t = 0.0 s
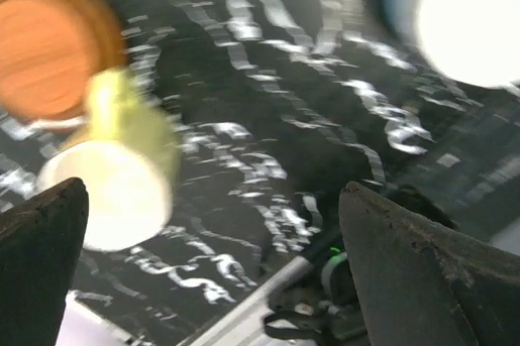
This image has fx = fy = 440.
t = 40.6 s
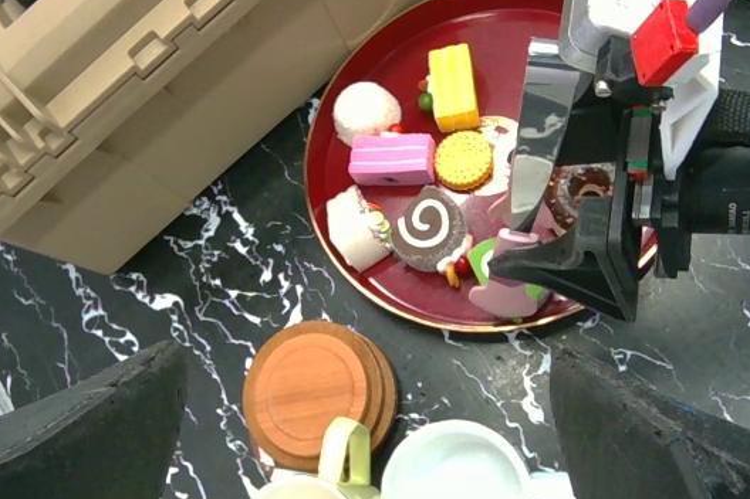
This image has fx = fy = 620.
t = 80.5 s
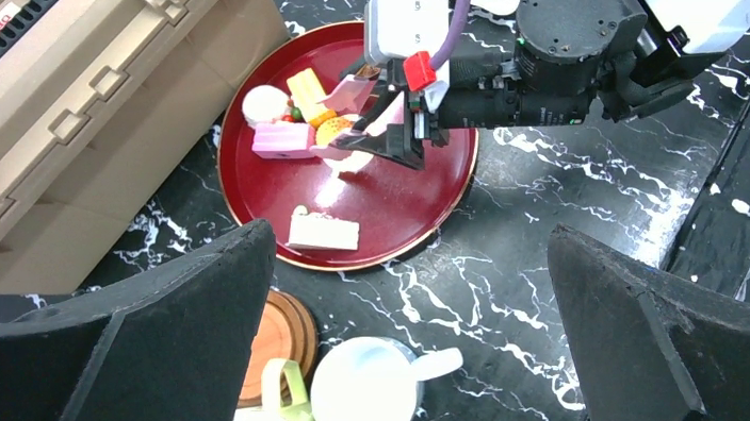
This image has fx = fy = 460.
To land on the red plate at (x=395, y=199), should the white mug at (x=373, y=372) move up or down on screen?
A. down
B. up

B. up

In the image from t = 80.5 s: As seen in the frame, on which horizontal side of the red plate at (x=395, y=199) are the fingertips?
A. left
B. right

B. right

